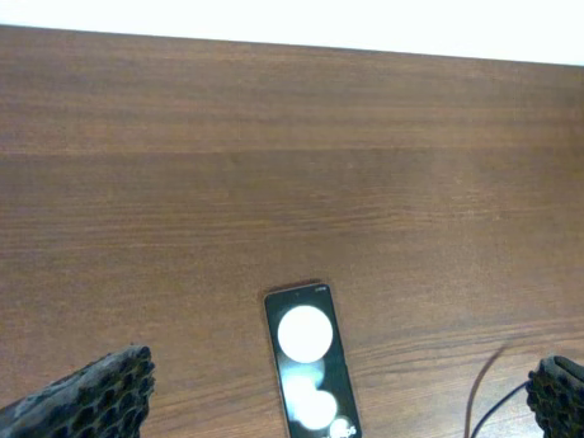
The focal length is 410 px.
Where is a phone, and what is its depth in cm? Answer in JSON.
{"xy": [320, 413], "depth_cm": 40.9}
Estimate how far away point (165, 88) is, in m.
0.460
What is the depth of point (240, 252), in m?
0.434
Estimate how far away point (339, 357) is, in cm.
42.8
